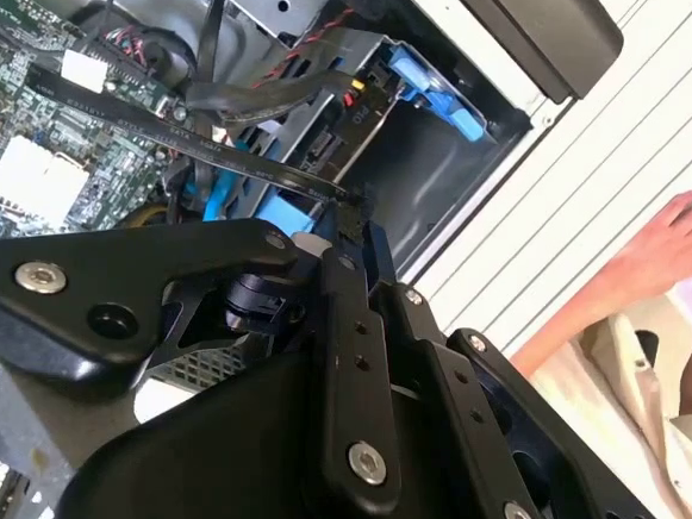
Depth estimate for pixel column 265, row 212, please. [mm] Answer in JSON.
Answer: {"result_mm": 189}
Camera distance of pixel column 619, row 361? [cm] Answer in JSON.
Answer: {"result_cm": 76.2}
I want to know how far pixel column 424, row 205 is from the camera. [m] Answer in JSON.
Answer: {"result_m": 0.227}
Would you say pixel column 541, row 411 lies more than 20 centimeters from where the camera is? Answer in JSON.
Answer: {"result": false}
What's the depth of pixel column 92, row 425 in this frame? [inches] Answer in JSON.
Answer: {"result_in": 2.5}
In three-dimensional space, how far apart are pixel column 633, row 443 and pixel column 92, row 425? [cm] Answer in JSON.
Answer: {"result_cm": 79.7}
